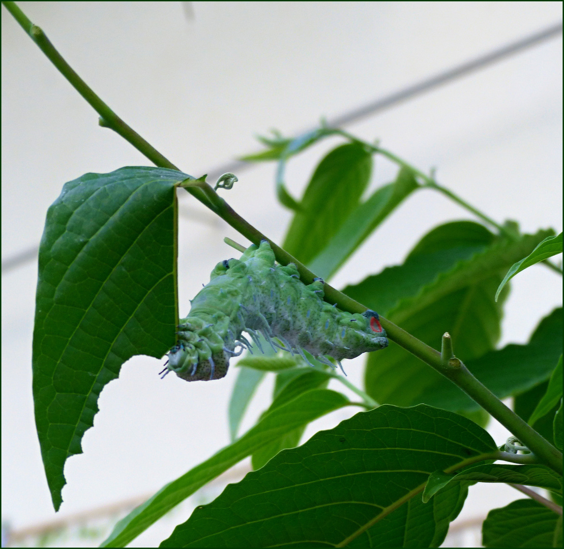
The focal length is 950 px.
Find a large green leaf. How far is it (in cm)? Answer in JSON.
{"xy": [100, 297], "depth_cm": 35.5}
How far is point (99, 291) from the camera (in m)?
0.35
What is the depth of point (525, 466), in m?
0.39
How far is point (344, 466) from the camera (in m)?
0.40
